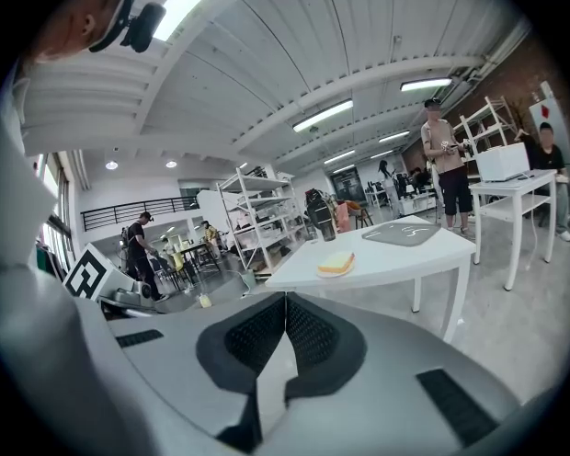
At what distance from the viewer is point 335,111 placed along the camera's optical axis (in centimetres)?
199.6

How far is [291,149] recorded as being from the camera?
4.10 m

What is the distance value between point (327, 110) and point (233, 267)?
12.347 feet

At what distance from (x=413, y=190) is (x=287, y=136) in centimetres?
361.9

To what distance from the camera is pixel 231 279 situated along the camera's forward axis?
226.0 centimetres

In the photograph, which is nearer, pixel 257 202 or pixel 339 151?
pixel 257 202

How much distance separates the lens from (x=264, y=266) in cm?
265.2

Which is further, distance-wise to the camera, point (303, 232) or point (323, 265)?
point (303, 232)

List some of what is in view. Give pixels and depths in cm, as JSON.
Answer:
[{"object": "bread", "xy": [337, 263], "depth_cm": 48.9}]

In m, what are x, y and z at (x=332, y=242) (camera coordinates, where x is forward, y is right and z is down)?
(0.867, 0.305, 0.093)

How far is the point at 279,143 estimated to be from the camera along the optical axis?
354.1 cm

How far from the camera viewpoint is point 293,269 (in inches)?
25.78

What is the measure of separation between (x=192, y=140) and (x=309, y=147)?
3255 millimetres

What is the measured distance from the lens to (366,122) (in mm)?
3035

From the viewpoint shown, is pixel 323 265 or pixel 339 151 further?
pixel 339 151

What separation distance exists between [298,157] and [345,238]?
4.59 meters

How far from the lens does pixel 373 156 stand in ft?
15.34

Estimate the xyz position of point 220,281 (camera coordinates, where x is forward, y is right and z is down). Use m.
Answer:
(2.337, -1.185, 0.989)
